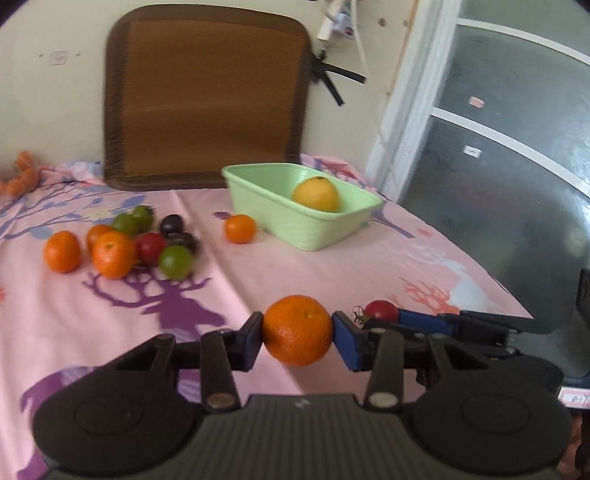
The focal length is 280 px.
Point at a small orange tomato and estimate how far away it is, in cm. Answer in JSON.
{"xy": [240, 228], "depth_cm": 27.6}
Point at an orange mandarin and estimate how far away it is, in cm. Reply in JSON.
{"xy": [297, 330], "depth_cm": 12.7}
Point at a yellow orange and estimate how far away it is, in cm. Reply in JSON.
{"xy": [316, 193], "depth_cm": 34.7}
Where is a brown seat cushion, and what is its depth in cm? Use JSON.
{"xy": [207, 95], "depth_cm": 40.3}
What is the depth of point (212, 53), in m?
0.359
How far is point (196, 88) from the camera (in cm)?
38.6
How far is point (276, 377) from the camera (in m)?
0.163
